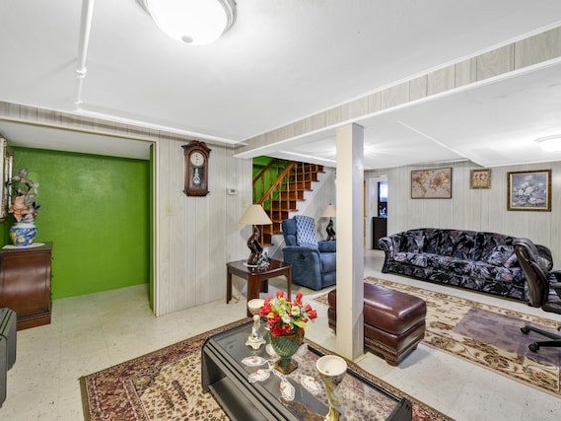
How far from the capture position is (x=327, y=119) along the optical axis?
2348 millimetres

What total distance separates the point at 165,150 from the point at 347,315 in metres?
2.80

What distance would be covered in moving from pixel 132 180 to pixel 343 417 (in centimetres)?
425

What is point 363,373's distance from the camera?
2028 millimetres

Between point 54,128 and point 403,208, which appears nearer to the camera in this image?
point 54,128

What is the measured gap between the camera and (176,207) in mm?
3276

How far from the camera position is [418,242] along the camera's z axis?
5.07 metres

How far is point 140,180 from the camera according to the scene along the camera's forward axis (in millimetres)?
4187

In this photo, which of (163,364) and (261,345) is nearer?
(261,345)

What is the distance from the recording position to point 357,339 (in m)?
2.23

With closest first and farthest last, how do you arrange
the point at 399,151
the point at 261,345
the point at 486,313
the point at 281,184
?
1. the point at 261,345
2. the point at 486,313
3. the point at 399,151
4. the point at 281,184

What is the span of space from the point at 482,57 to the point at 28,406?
145 inches

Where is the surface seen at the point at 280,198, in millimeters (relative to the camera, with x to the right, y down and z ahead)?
(8, -246, 5204)

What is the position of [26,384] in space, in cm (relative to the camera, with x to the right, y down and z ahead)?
(-193, 132, 196)

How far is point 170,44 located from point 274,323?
1660mm

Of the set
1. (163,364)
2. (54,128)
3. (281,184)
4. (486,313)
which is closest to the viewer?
(163,364)

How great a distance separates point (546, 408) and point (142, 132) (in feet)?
14.1

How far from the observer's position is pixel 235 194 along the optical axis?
379cm

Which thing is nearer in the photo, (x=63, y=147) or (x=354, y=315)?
(x=354, y=315)

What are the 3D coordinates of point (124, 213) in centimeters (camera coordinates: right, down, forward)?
(-247, 5, 407)

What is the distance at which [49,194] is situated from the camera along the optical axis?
3483 mm

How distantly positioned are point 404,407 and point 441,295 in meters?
3.21

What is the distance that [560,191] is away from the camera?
160 inches
